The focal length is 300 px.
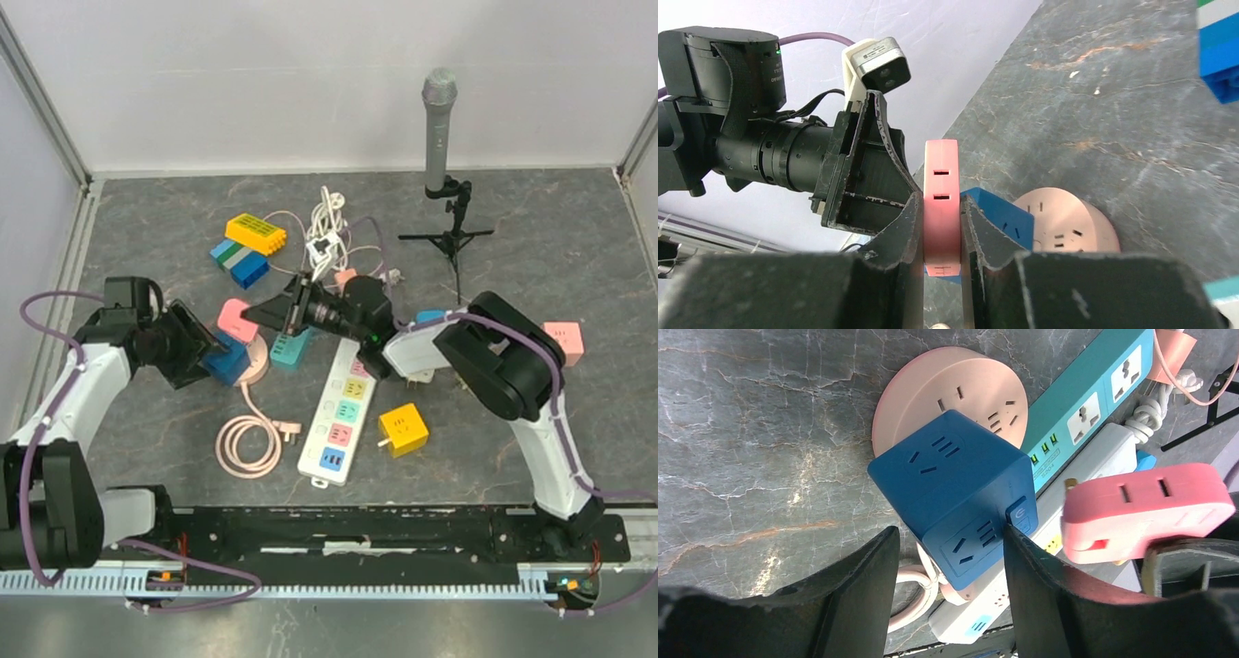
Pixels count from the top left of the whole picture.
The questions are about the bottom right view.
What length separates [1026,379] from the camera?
0.725 feet

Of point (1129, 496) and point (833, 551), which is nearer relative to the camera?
point (1129, 496)

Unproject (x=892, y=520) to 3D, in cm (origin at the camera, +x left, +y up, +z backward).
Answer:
(4.6, -1.9, -22.3)

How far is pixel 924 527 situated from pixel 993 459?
4.1cm

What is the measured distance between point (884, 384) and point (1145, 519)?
0.462 ft

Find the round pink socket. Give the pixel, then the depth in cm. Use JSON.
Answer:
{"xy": [952, 396], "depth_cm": 15.8}

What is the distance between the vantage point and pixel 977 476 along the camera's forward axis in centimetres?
12.3

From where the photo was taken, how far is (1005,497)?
130mm

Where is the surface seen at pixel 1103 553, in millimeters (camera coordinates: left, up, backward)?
(-68, -27, -134)

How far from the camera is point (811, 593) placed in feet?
0.225

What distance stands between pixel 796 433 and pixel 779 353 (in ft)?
0.125

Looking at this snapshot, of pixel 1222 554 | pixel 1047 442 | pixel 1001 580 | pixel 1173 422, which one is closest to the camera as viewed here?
pixel 1222 554

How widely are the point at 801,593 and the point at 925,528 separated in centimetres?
5.3

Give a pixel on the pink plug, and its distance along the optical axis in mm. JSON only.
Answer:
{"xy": [1147, 511], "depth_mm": 101}

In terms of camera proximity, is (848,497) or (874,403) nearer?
(874,403)

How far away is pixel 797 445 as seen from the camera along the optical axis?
0.512ft

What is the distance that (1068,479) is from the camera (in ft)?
1.020

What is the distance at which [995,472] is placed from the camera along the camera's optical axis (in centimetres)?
12.2

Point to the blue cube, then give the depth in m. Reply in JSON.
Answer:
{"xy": [952, 493], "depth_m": 0.121}

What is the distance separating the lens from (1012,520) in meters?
0.139
